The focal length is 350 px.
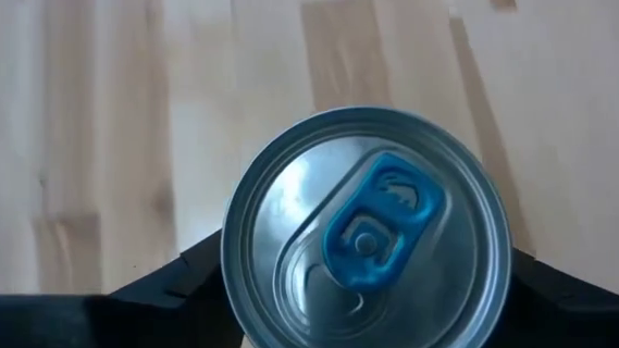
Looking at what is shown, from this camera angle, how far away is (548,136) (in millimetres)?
201

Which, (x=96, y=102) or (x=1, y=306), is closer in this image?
(x=1, y=306)

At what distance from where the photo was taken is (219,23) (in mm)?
222

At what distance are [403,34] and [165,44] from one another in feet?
0.487

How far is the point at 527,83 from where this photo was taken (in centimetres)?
20.7

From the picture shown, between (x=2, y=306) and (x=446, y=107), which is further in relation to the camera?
(x=446, y=107)

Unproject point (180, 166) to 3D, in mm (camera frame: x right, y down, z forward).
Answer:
(-76, -4, 207)

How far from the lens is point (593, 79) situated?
20.6cm

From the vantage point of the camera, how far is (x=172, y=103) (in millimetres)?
214

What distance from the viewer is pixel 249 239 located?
0.244 ft

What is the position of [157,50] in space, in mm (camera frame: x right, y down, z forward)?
(-96, -78, 220)

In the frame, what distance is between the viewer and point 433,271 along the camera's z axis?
0.069 meters

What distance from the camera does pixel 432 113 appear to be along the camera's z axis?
20.6 centimetres

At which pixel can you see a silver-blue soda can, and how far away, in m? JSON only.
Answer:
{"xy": [367, 233], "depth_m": 0.070}

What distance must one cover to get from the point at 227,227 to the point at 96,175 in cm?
17.2

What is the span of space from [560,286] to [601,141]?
18.7 cm

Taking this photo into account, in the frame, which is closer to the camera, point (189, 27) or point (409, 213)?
point (409, 213)
